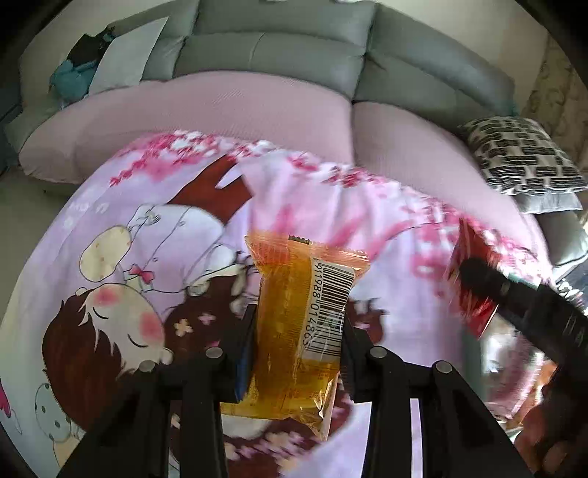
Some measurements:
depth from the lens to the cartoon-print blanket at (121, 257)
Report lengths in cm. approx. 16.3 cm
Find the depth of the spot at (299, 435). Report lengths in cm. approx. 12.4 cm
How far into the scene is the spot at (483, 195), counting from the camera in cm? approx. 36.3 cm
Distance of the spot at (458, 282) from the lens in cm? approx. 10.9 cm
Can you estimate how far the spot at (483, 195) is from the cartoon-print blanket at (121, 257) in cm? approx. 63.3 cm
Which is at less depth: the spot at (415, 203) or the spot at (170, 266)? the spot at (170, 266)
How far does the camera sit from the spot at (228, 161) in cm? approx. 26.2 cm
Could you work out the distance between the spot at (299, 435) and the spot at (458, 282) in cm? approx. 14.9 cm
